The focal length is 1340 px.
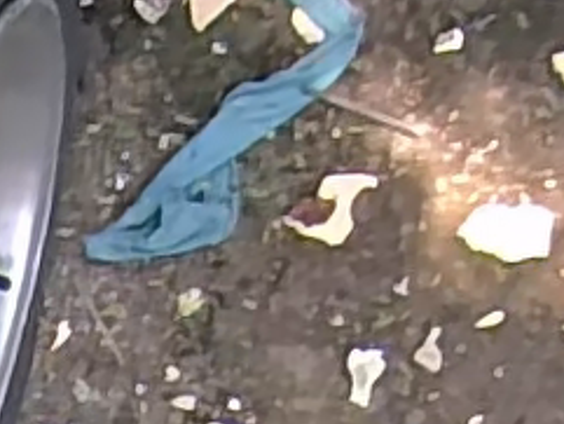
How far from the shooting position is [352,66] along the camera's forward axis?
104.8cm

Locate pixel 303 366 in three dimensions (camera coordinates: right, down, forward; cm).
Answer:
(1.5, 10.9, 95.2)

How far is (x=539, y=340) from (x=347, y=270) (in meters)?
0.15

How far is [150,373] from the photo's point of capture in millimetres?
939

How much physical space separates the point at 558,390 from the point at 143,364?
0.965 feet

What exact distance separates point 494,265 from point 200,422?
9.63 inches

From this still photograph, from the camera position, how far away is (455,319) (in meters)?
0.98

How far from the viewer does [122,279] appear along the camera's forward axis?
0.96 m

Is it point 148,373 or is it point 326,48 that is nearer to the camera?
point 148,373

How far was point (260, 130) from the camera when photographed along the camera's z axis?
3.300 ft

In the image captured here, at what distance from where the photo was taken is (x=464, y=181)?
1015mm

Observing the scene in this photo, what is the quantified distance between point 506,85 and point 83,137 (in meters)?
0.33

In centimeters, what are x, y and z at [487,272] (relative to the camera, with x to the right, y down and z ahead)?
(14.9, 4.4, 99.2)

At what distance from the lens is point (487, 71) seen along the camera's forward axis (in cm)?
105.4

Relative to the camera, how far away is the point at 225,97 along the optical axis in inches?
39.87

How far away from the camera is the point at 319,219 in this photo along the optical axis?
990mm

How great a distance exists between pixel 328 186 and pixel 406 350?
134 millimetres

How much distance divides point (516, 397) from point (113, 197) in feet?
1.06

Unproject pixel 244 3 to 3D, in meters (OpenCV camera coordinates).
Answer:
(-0.029, -0.162, 1.051)
